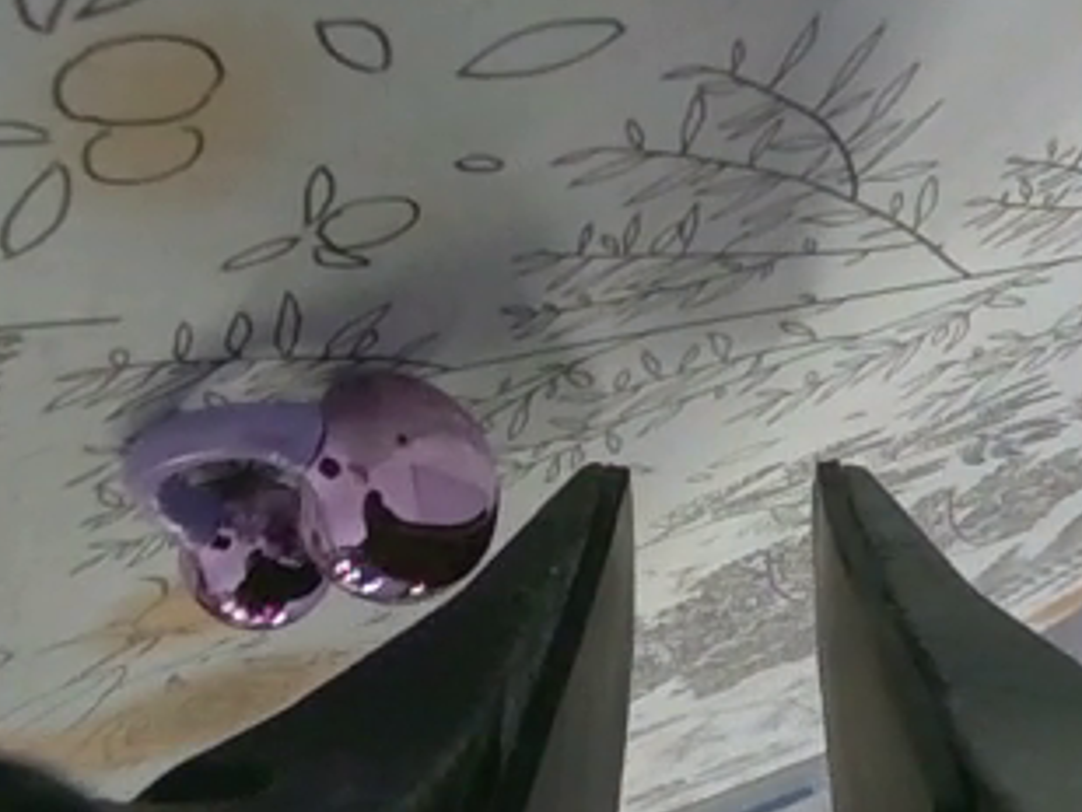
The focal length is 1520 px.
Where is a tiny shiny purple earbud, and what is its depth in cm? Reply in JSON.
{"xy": [306, 495], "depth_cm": 12.1}
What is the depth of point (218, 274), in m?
0.101
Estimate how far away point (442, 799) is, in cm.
6.9
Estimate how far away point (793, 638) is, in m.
0.309
